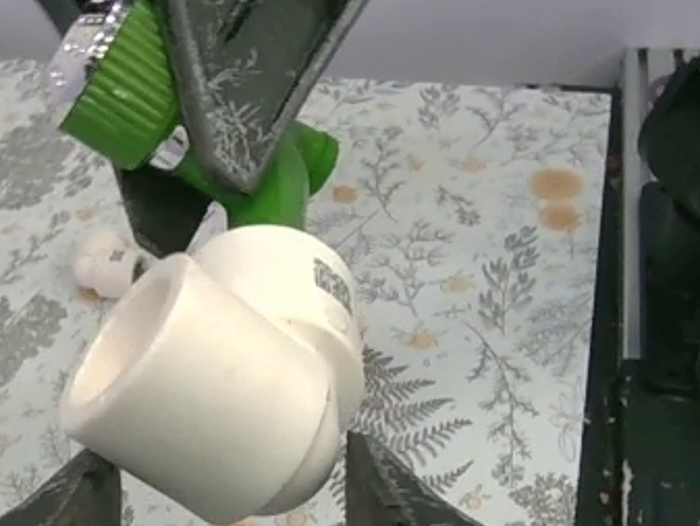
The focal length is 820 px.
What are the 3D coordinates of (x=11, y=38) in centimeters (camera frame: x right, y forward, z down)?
(-38.6, 91.7, -25.7)

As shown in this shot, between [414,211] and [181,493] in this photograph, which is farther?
[414,211]

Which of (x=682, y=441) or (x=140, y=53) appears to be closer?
(x=140, y=53)

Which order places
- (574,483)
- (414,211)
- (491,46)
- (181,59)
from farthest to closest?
(491,46), (414,211), (574,483), (181,59)

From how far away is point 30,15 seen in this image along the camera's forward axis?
2.933ft

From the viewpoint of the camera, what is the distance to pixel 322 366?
134mm

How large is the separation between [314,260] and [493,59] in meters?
0.718

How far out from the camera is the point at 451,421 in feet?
1.644

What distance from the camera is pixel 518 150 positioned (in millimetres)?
702

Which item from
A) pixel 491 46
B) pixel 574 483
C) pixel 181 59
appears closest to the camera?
pixel 181 59

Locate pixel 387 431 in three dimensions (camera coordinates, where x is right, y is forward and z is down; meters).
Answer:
(0.022, 0.496, 0.103)

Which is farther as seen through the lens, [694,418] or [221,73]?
[694,418]

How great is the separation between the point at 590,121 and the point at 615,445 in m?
0.330

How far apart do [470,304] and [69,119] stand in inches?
16.41

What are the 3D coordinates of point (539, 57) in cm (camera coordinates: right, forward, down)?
(17.6, 82.5, -19.2)

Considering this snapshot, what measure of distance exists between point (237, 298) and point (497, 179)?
1.858 ft

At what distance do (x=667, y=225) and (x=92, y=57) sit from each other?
44.0cm

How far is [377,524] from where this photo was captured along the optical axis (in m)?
0.112

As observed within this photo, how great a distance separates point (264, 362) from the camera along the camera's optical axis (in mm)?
123

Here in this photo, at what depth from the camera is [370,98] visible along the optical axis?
77.2 cm

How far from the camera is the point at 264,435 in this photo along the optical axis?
0.122 meters

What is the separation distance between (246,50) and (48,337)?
42.9cm

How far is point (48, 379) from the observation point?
0.534 metres
